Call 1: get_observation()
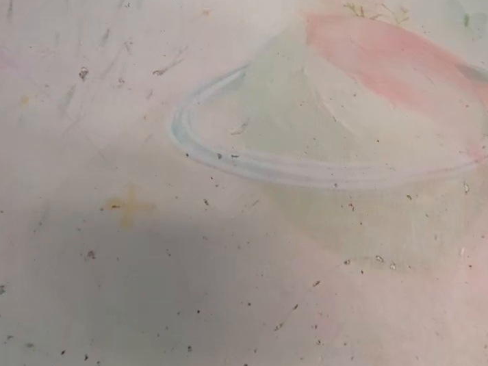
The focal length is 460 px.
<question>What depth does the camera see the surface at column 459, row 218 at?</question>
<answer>11.4 inches</answer>
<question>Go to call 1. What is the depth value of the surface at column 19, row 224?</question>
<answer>9.9 inches</answer>
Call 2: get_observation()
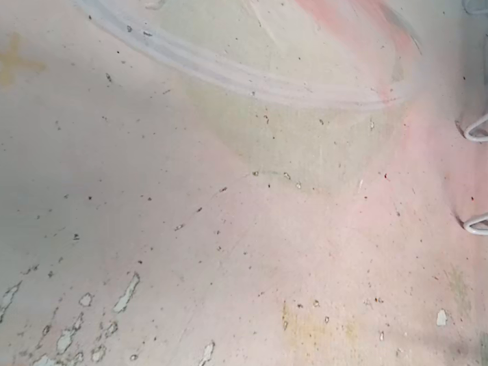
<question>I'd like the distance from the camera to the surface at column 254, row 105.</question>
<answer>10.9 inches</answer>
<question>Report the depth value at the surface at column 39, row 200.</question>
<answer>8.3 inches</answer>
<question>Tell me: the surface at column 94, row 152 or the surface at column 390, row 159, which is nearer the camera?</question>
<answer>the surface at column 94, row 152</answer>
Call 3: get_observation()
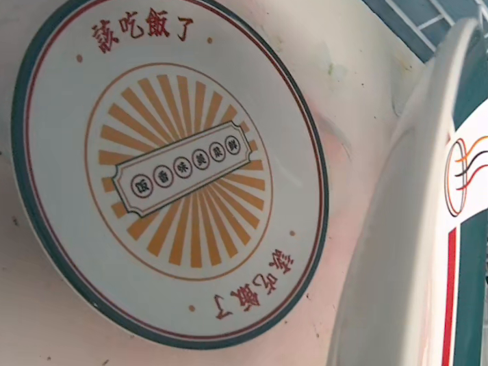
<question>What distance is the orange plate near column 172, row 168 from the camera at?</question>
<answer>11.0 inches</answer>
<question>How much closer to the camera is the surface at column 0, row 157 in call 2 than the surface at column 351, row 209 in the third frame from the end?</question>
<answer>2.8 inches</answer>
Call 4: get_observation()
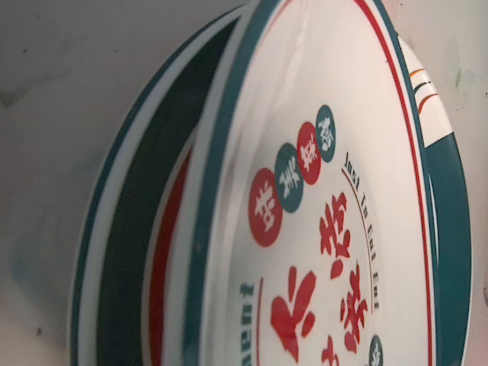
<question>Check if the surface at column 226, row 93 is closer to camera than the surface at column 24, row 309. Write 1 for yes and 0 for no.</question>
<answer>1</answer>
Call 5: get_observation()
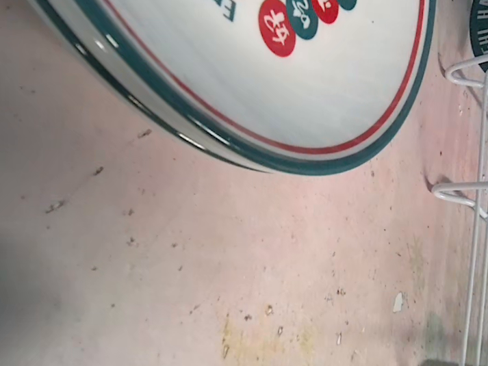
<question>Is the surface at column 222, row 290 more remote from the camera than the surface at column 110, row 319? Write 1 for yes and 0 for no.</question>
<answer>1</answer>
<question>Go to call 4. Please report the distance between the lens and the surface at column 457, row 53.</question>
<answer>11.7 inches</answer>
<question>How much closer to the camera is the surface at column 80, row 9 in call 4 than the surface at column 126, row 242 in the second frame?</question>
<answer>3.2 inches</answer>
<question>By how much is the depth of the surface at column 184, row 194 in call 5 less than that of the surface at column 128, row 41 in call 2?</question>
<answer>3.7 inches</answer>
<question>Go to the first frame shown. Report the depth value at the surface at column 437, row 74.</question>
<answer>13.5 inches</answer>
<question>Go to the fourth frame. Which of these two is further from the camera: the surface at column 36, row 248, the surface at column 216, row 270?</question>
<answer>the surface at column 36, row 248</answer>
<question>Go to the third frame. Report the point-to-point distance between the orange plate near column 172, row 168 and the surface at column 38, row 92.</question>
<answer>3.1 inches</answer>
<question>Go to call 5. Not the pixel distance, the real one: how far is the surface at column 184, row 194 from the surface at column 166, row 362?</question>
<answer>1.9 inches</answer>
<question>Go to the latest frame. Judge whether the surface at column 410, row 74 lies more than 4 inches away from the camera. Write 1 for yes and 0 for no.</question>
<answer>1</answer>
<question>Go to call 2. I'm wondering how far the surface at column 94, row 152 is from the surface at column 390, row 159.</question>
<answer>7.8 inches</answer>
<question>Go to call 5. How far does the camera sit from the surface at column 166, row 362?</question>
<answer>5.9 inches</answer>
